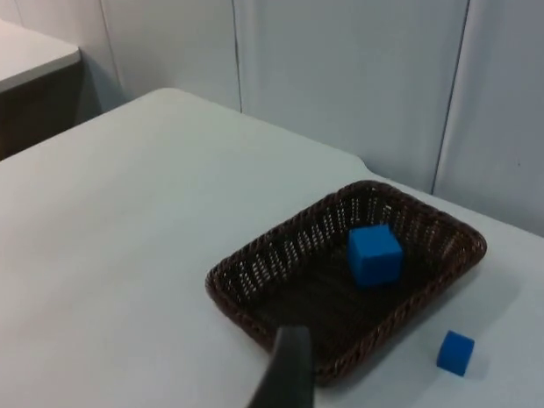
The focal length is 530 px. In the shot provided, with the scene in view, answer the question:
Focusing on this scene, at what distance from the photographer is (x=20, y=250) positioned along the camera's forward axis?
723mm

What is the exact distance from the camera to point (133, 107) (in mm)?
1058

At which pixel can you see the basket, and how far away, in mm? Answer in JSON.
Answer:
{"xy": [286, 227], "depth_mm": 644}

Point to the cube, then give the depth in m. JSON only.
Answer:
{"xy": [374, 254], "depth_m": 0.605}

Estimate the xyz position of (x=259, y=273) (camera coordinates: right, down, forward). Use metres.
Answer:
(-0.015, 0.082, 0.626)

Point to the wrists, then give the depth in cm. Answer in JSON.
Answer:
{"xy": [287, 378], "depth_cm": 8.9}

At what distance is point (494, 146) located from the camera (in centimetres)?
73.6

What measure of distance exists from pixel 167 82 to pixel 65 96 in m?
0.377

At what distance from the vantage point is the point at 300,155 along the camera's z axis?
0.909 metres

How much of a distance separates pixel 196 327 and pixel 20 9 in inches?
44.88

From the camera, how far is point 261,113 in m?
0.999

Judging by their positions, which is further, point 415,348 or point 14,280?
point 14,280

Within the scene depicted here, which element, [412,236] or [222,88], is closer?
[412,236]

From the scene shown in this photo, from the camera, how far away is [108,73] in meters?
1.268

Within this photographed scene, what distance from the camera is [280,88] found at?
0.935m

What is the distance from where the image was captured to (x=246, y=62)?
0.956 metres

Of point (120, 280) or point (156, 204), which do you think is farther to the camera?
point (156, 204)

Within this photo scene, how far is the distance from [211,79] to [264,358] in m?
0.626

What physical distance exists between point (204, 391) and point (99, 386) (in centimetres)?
10.9

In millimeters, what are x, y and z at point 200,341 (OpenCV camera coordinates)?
(-80, 155, 596)
